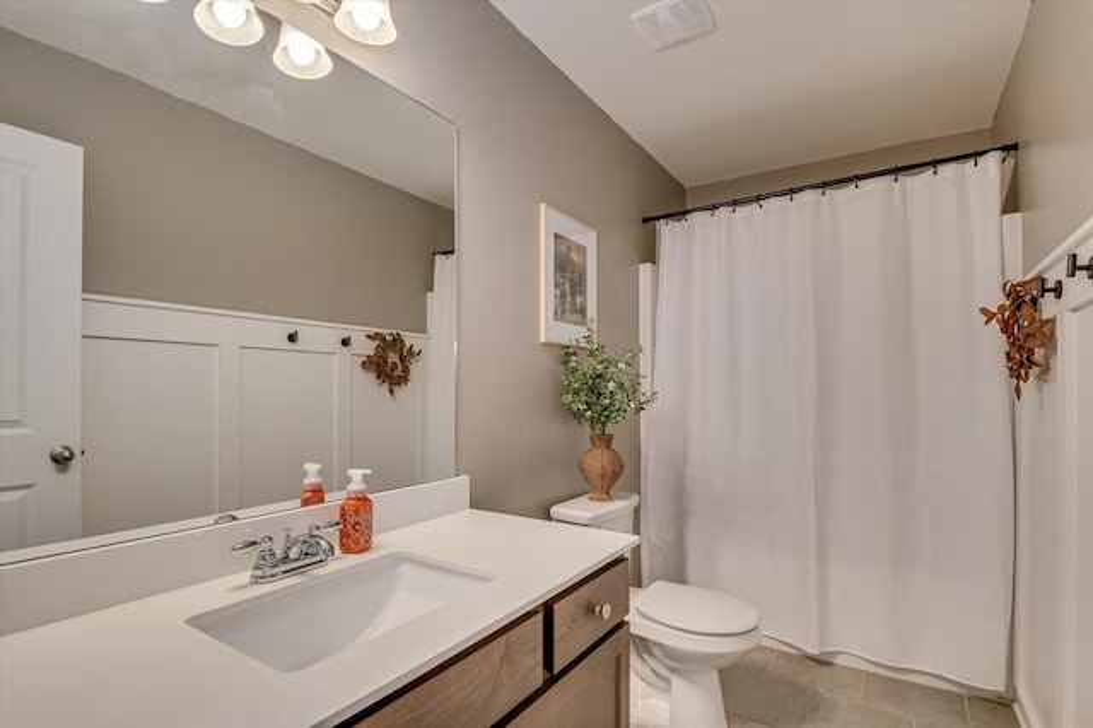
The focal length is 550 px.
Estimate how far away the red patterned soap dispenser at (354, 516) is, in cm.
116.1
